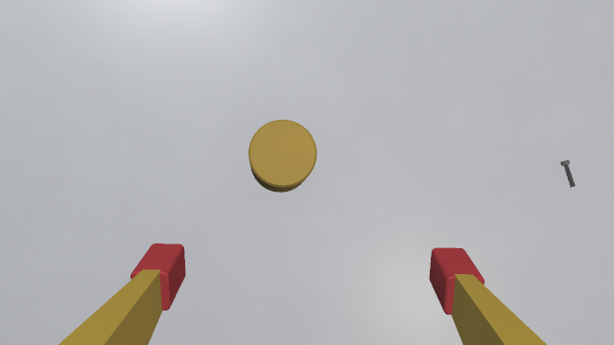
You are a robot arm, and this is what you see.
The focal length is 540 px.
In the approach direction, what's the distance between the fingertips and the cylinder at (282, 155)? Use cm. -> 18.6 cm.
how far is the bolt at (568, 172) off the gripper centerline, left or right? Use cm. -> Right: 19.6 cm.
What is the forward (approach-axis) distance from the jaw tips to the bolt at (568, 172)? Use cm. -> 24.8 cm.
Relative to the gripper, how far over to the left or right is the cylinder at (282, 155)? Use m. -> Left: 0.017 m.
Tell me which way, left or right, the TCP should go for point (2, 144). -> Left.
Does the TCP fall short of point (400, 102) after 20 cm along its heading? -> Yes.
